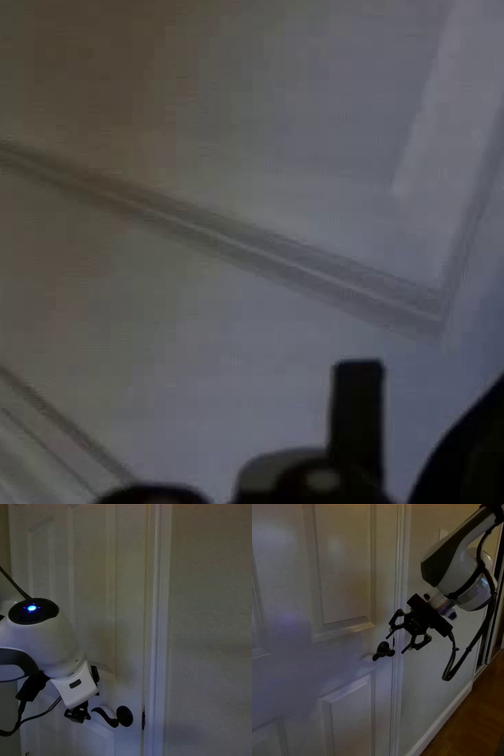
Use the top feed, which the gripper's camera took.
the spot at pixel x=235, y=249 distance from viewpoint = 45.5 cm.
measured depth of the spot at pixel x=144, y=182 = 54.3 cm.
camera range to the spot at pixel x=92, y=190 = 58.9 cm.
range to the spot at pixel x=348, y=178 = 40.1 cm.
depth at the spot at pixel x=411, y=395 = 34.3 cm.
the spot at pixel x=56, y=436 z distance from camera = 53.5 cm.
